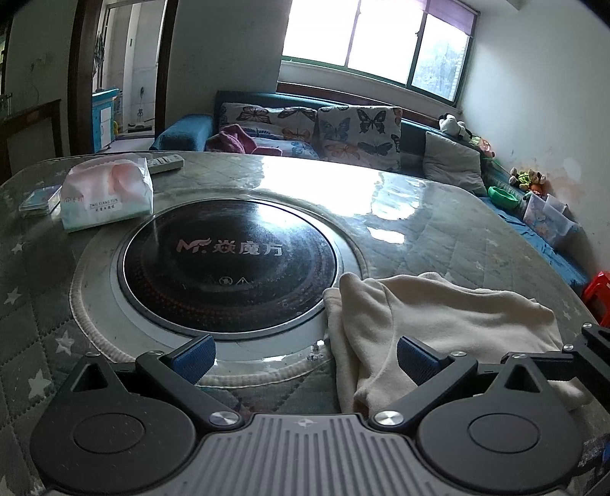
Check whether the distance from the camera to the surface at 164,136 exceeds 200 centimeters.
No
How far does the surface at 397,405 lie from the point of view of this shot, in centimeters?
About 6.9 centimeters
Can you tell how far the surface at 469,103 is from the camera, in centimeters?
About 230.1 centimeters
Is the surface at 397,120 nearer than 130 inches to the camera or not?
Yes
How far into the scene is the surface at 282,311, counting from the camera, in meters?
About 0.234 meters
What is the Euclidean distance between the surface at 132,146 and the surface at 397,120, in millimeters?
About 2739 millimeters
